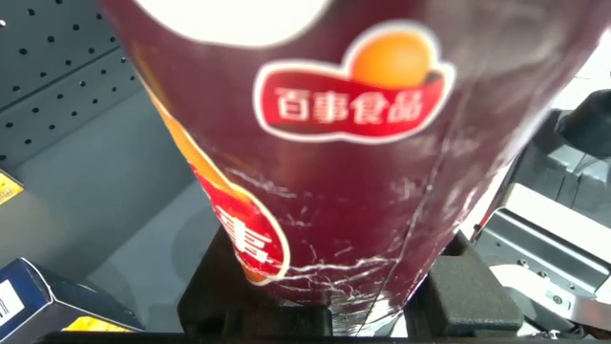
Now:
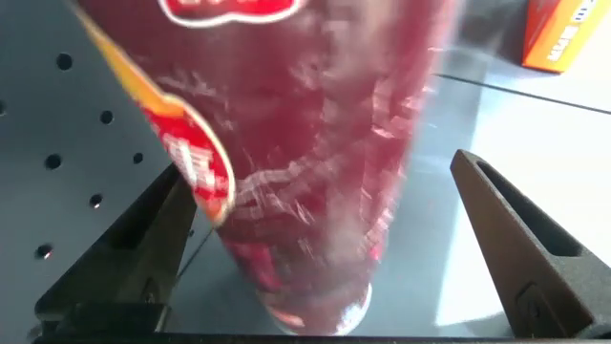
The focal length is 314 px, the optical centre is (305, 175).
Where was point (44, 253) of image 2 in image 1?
[99, 19]
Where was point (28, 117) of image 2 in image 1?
out of view
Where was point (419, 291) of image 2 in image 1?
hidden
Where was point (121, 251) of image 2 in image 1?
on the gripper
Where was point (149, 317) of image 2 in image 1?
on the gripper
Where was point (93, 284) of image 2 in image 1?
on the gripper
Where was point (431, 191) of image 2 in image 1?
hidden
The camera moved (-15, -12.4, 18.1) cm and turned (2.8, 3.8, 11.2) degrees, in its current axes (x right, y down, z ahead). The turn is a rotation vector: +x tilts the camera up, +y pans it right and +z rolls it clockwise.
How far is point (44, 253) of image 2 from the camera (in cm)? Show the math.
Match in image 1: (99, 19)
Lens distortion: small
Corrected for the turn = (99, 19) rotated by (-2.8, -3.8, -11.2) degrees = (46, 76)
Shift in y = 76 − 253 = -177 px
Pixels from centre = 76 − 175 = -99 px
Depth = (focal length × move down − pixels from centre × move ahead) ÷ shift = (314 × (-12.4) − (-99) × 18.1) ÷ (-177) = (-3893.6 − (-1791.9)) ÷ (-177) = -2101.7 ÷ (-177) = 11.9 cm
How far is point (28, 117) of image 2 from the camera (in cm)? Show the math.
Match in image 1: out of view, so can't triangulate
Estimated depth ≈ 9.8 cm
